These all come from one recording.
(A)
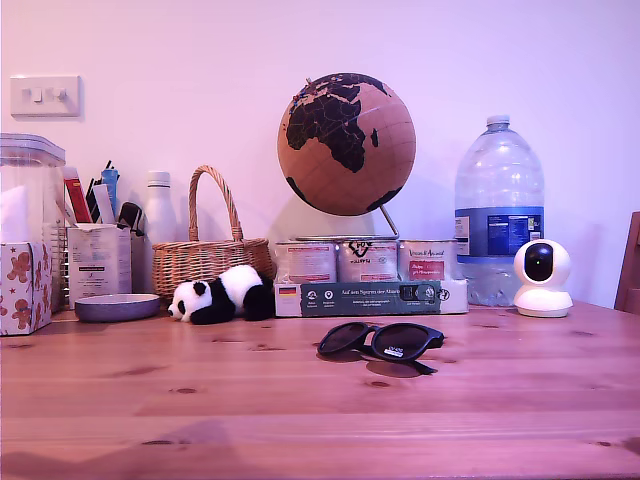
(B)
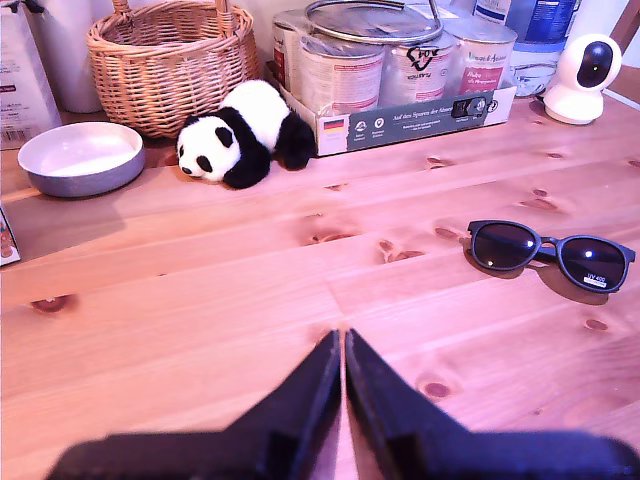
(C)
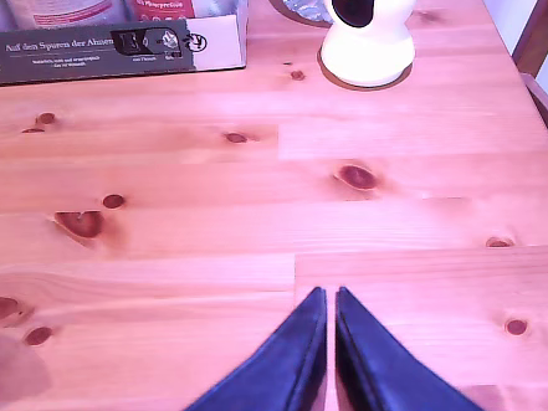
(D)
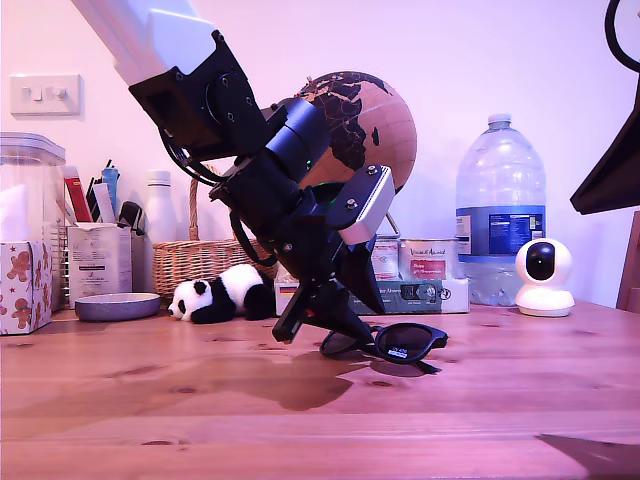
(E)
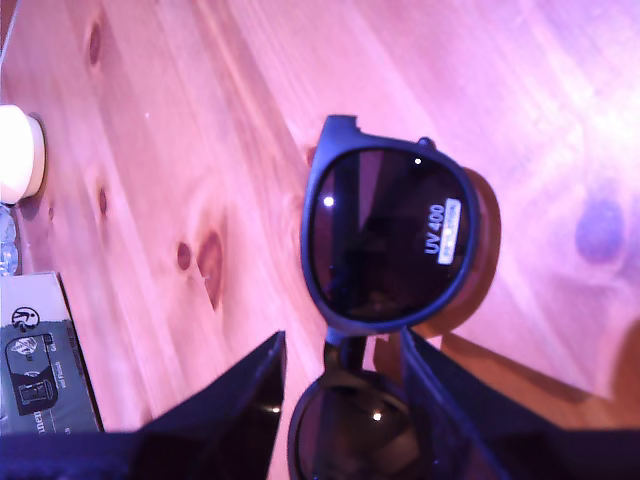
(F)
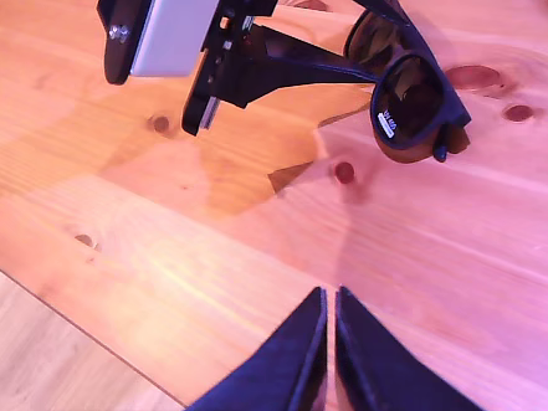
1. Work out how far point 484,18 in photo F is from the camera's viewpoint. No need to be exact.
roughly 347 mm
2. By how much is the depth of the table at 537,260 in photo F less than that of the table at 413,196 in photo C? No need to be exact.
141 mm
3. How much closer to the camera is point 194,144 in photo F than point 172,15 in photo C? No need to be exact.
96 mm
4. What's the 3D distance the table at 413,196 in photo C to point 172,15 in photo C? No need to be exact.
roughly 261 mm
